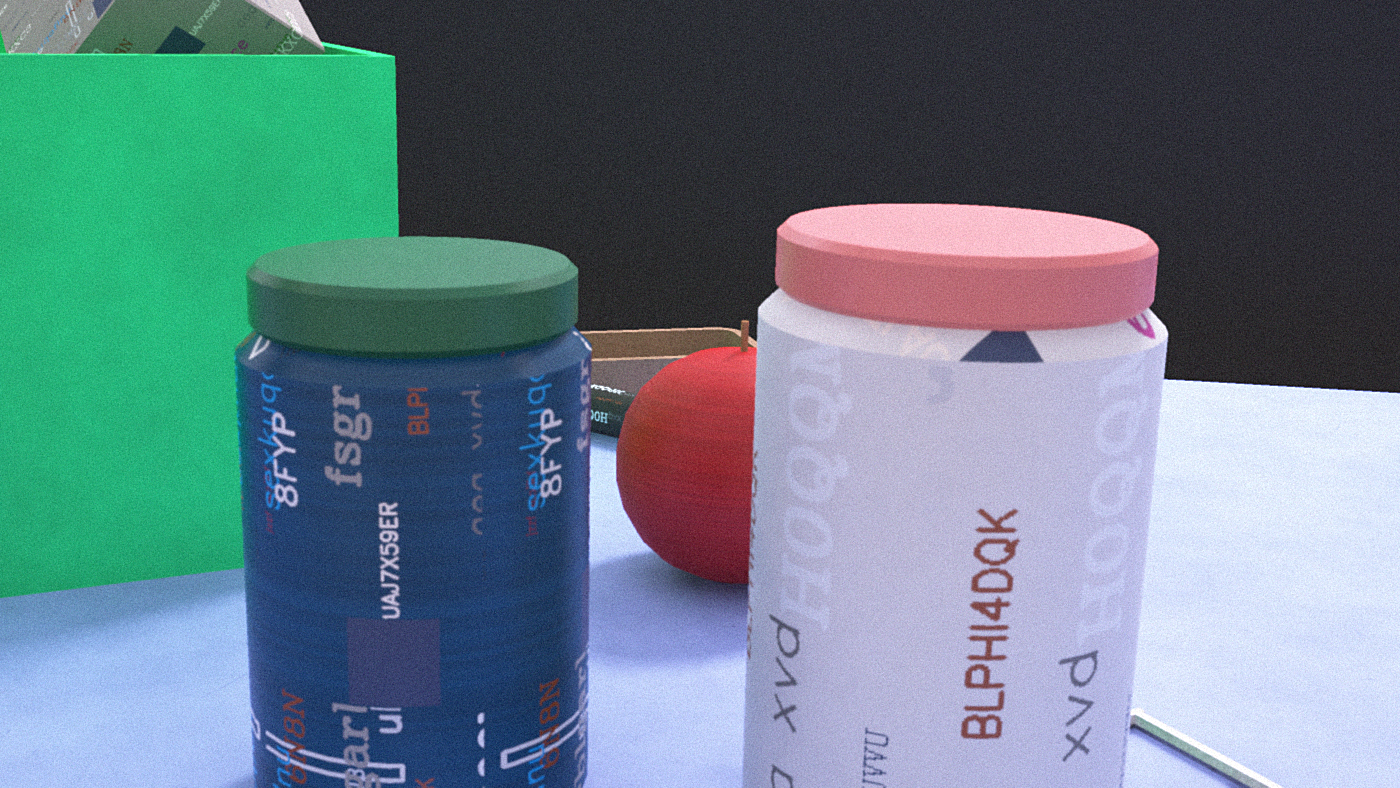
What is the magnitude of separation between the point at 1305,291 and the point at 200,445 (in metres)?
0.71

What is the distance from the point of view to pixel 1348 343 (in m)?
1.00

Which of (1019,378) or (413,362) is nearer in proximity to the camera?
(1019,378)

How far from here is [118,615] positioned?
508mm

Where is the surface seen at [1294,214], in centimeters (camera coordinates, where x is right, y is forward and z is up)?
(36.0, 98.6, 10.9)

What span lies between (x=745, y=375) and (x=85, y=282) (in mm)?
209

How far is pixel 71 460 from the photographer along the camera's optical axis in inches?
20.45

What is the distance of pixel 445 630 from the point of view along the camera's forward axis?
35.2 cm

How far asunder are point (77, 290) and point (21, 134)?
0.164ft

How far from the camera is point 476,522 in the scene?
349mm

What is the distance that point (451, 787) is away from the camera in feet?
1.19

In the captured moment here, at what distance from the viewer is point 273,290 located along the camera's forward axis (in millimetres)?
345

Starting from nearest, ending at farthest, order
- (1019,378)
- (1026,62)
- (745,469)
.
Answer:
(1019,378), (745,469), (1026,62)

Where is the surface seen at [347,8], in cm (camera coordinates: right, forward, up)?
(-22.6, 104.6, 24.7)

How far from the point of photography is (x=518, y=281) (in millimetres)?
349

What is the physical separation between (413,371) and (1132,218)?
0.74m

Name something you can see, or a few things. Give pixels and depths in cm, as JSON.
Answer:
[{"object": "jar", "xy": [416, 515], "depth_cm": 34.4}]

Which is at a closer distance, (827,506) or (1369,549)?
(827,506)
